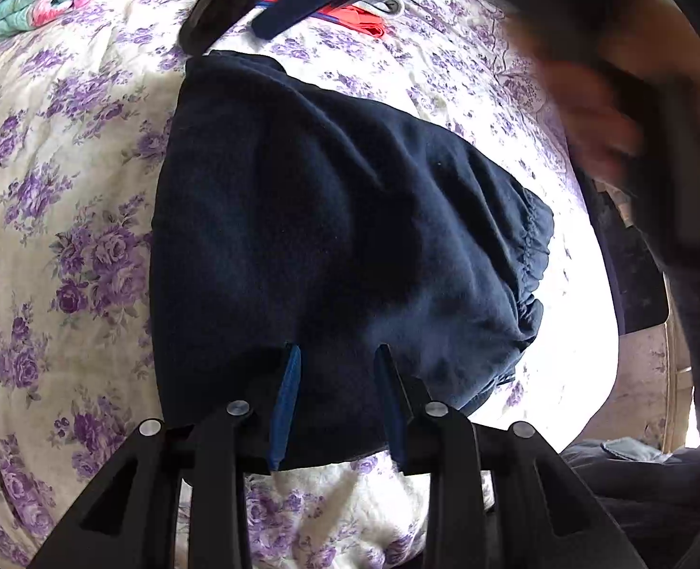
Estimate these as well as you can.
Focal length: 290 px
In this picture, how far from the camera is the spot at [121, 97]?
13.3 centimeters

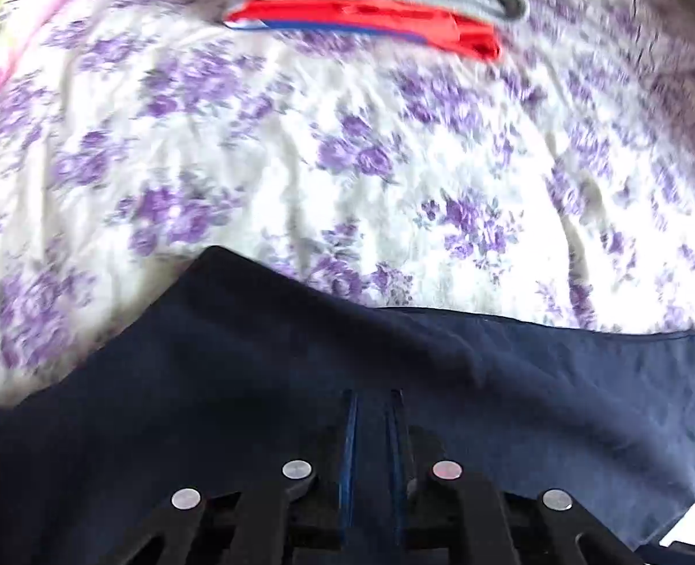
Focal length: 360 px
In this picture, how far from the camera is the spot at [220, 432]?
13.4 centimeters

